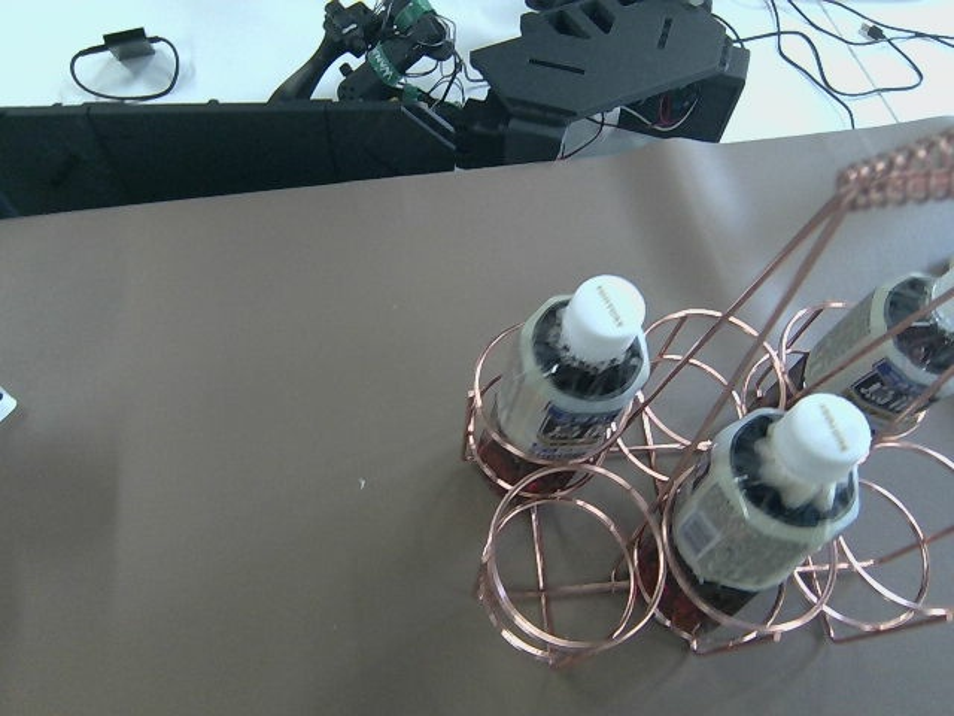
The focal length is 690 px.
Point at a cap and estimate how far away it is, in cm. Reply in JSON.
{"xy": [604, 313], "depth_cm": 28.0}
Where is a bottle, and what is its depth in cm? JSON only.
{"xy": [772, 491], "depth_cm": 28.2}
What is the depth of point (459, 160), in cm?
67.7
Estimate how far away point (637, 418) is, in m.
0.497
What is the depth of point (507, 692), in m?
0.408
